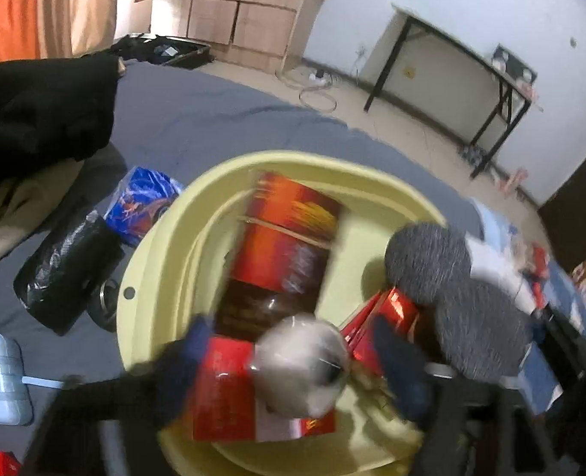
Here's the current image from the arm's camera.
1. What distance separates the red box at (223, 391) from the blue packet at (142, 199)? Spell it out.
One hundred fifty-four millimetres
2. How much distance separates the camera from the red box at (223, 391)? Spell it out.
One hundred seven millimetres
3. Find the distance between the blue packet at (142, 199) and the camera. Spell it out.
One hundred eighty-one millimetres
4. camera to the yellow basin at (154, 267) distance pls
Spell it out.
One hundred twenty-seven millimetres
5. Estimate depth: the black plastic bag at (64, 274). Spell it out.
One hundred sixteen millimetres
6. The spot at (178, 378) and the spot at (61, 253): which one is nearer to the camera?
The spot at (178, 378)
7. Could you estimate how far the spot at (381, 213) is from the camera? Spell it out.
Two hundred eighteen millimetres
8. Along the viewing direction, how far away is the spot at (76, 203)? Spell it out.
One hundred seventy millimetres
